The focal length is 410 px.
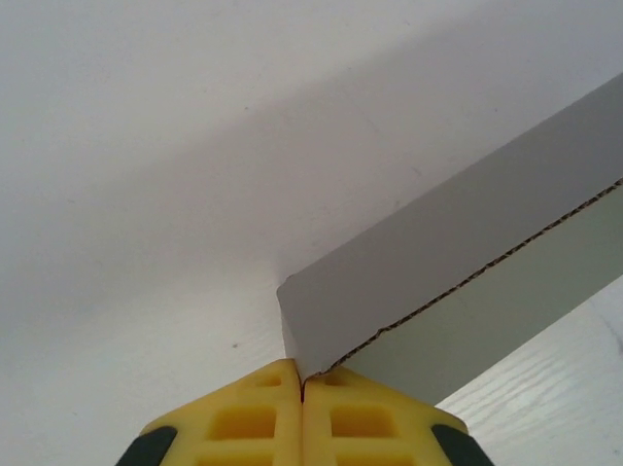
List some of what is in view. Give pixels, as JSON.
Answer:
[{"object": "box", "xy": [459, 261]}]

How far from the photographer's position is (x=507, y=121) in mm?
229

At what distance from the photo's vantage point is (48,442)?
0.649 ft

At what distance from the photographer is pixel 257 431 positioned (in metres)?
0.073

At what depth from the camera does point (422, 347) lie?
210 millimetres

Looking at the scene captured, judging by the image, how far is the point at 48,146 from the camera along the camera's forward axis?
8.35 inches

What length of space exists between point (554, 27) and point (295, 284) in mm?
213

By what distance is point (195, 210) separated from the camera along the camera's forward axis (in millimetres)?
214

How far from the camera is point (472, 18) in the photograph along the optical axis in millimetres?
234

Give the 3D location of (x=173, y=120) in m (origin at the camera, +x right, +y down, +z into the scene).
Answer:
(-0.075, -0.061, 0.218)

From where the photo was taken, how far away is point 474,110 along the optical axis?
0.229 meters

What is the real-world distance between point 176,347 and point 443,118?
7.48 inches

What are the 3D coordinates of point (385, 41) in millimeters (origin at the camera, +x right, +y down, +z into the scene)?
(42, -109, 230)

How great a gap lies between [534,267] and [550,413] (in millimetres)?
77

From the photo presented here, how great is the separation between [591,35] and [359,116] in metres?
0.147
